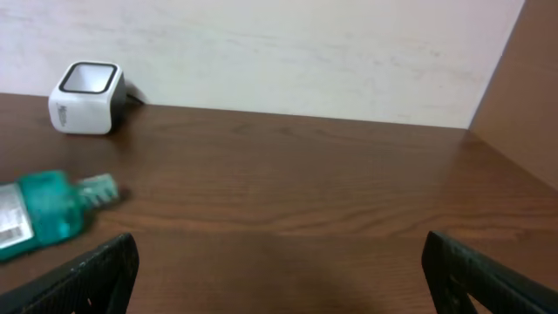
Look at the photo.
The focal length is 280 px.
fingertips to the bottle under 60 centimetres?

Yes

